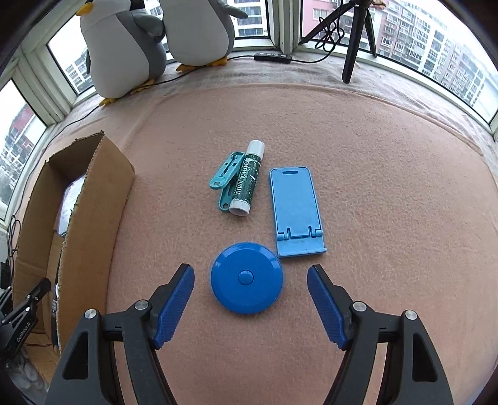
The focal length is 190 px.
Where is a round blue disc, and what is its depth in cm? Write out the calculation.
Location: (246, 272)
Endpoints: (214, 294), (279, 262)
Size in the image = sqrt((279 - 214)**2 + (294 - 262)**2) = 72 px
Physical size ~ 4.9 cm
Distance from the camera = focal length * physical size / size in the image = 190 * 4.9 / 72 = 12.9 cm
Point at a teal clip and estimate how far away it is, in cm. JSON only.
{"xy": [225, 178], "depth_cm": 14.0}
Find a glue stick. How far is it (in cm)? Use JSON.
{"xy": [239, 207], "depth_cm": 14.2}
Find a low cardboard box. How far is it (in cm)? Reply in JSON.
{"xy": [96, 217], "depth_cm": 12.3}
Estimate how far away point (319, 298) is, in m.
0.091
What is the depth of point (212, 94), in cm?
23.0
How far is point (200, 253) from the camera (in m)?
0.146
